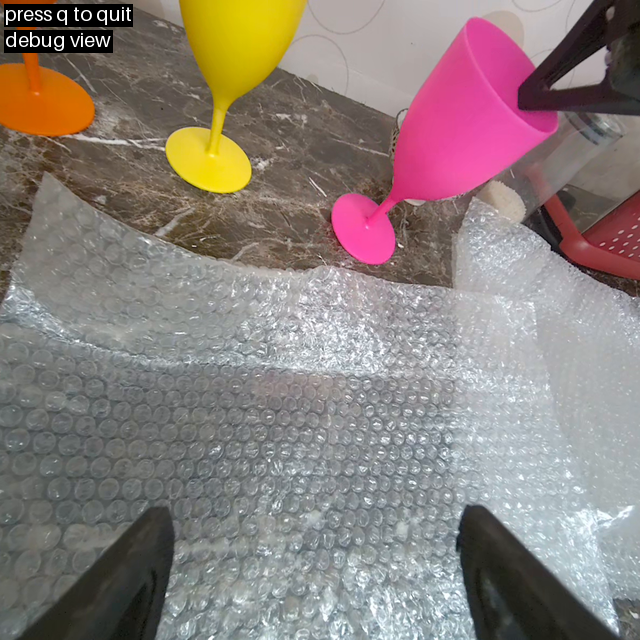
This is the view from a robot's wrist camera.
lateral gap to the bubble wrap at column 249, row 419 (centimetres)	left 4.1
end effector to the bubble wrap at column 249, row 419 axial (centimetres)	11.6
